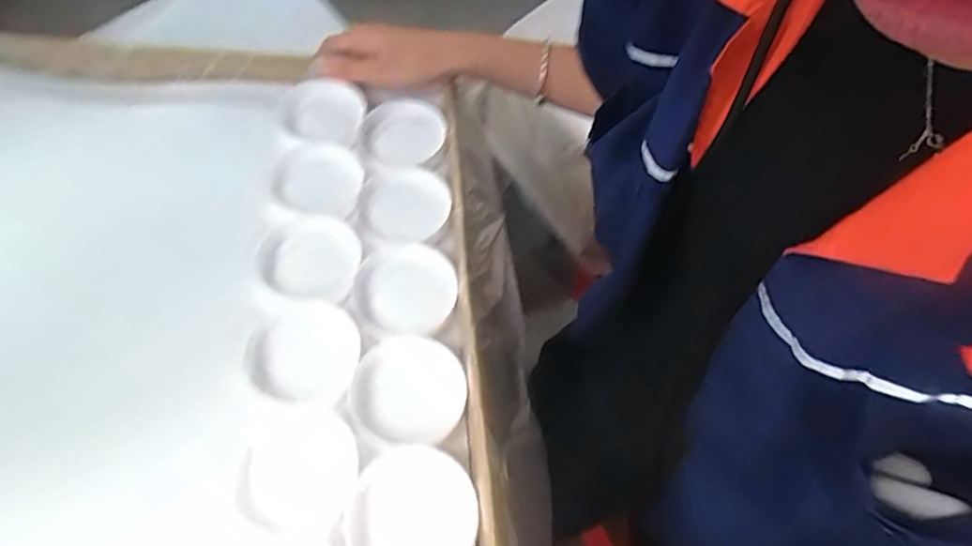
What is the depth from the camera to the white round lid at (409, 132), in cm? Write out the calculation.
Opposite edges: (362, 132), (446, 132)
True span across the view ≈ 7.7 cm
Span in pixels = 446 − 362 = 84 px
Focal length ≈ 570 px
Distance = focal length × true span / span in pixels = 570 × 7.7 / 84 = 52.2 cm
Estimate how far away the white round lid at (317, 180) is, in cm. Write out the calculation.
Opposite edges: (273, 180), (363, 180)
True span across the view ≈ 8.1 cm
Span in pixels = 363 − 273 = 90 px
Distance = focal length × true span / span in pixels = 570 × 8.1 / 90 = 51.3 cm
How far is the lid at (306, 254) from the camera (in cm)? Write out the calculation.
Opposite edges: (262, 256), (362, 256)
True span across the view ≈ 8.1 cm
Span in pixels = 362 − 262 = 100 px
Distance = focal length × true span / span in pixels = 570 × 8.1 / 100 = 46.2 cm
